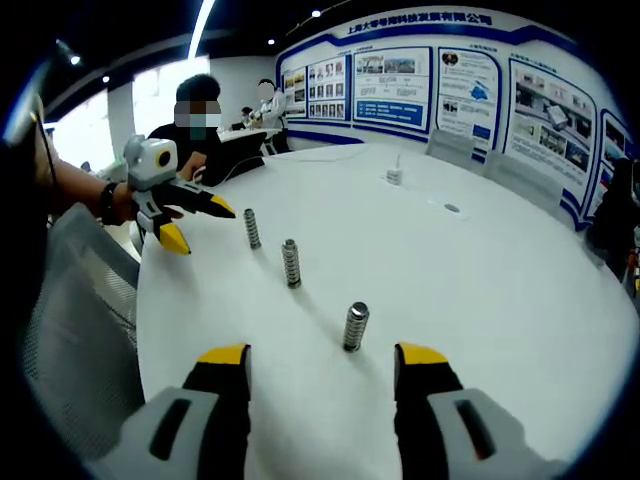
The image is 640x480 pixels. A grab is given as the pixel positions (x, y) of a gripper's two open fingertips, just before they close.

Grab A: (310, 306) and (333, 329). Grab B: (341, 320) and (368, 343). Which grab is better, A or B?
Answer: B

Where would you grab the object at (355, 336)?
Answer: [[331, 326], [377, 335]]

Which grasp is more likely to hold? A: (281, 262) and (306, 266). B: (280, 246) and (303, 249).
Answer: A

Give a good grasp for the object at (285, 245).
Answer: [[276, 264], [308, 267]]

